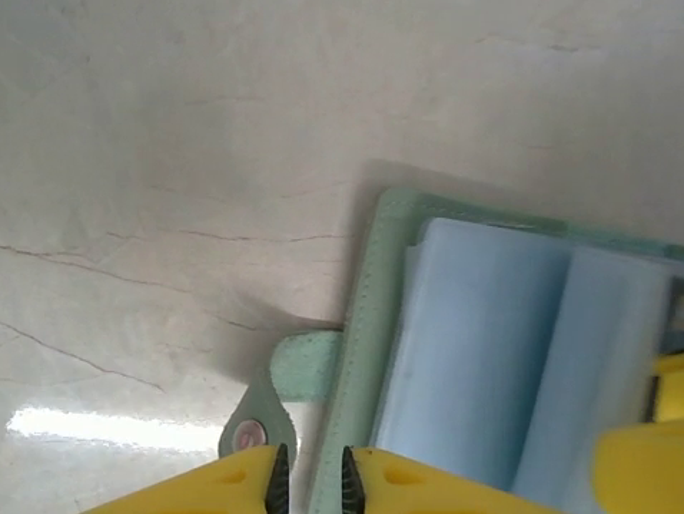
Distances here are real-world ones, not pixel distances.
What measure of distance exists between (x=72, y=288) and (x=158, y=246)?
0.075 feet

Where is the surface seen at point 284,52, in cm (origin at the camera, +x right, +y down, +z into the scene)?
(-1.4, -5.0, 13.7)

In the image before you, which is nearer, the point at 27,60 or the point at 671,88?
the point at 27,60

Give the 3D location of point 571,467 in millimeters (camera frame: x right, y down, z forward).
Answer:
(59, 55, 148)

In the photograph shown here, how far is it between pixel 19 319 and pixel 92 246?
0.082 feet

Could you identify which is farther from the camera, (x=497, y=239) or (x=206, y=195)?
(x=497, y=239)

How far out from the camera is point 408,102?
0.487 ft

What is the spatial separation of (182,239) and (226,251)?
0.011 meters

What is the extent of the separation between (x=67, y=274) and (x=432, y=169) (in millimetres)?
98

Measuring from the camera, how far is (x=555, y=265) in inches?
6.44

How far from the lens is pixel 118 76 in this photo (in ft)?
0.416

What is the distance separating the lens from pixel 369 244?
15.3 centimetres

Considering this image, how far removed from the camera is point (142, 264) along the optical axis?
13.7 cm

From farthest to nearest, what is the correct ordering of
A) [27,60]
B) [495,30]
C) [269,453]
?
[495,30] → [27,60] → [269,453]

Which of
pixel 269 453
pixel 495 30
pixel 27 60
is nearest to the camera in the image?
pixel 269 453

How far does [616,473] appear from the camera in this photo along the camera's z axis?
115 mm

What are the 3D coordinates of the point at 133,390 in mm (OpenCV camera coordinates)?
(-54, 35, 142)

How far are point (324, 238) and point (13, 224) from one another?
0.075m

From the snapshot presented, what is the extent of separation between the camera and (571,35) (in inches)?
6.23

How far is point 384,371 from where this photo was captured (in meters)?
0.162

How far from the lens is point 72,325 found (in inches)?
5.30

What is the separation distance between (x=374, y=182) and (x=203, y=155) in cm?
4.5
